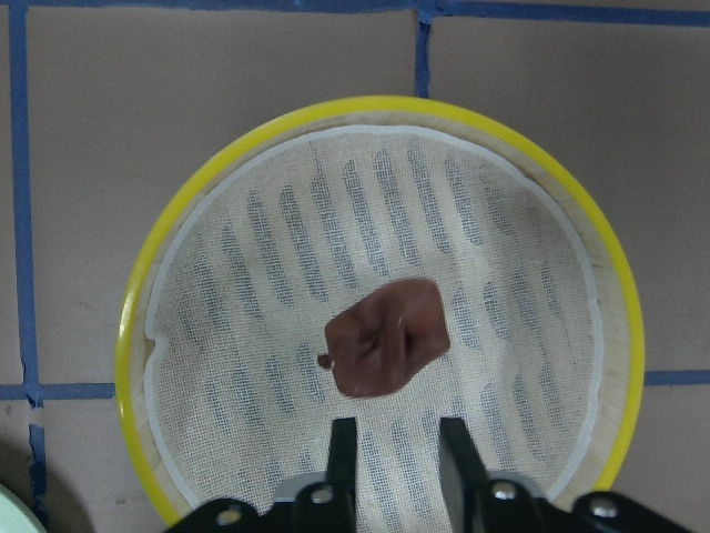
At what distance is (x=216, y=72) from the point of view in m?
0.311

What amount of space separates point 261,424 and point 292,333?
0.046 metres

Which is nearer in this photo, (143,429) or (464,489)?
(464,489)

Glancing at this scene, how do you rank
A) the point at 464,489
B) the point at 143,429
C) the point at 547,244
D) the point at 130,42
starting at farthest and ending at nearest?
the point at 130,42 → the point at 547,244 → the point at 143,429 → the point at 464,489

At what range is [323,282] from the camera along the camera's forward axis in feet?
0.822

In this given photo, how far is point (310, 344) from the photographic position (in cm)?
25.0

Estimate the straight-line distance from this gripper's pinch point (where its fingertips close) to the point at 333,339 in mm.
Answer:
88

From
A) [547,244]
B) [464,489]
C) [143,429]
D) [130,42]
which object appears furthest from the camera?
[130,42]

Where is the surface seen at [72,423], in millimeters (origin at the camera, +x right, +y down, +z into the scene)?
(-179, 97, 322)

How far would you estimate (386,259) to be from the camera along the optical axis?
9.88 inches

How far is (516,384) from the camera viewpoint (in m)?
0.259

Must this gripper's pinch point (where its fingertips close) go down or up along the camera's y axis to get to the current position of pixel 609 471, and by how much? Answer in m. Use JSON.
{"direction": "down", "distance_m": 0.032}

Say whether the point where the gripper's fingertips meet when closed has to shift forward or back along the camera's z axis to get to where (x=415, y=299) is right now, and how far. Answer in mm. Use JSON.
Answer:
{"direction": "forward", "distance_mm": 77}

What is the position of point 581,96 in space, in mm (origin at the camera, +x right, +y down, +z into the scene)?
(143, -110, 328)

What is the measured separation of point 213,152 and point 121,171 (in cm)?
5.7

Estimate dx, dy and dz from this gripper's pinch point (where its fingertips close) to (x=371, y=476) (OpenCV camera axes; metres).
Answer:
(-0.006, 0.043, 0.088)

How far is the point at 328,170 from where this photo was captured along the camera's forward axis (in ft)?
0.797

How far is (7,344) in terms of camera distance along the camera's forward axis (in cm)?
31.5

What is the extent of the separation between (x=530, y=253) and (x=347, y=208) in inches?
3.58

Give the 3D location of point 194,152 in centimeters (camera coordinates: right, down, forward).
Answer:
(-9.9, -7.1, 31.4)

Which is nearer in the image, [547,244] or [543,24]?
[547,244]

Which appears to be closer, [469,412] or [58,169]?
[469,412]

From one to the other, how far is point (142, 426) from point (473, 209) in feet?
0.587

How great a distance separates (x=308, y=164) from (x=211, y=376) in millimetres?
109

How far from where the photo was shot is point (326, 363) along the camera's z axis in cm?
24.9

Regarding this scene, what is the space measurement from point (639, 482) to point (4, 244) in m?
0.439

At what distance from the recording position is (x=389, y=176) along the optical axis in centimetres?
24.6
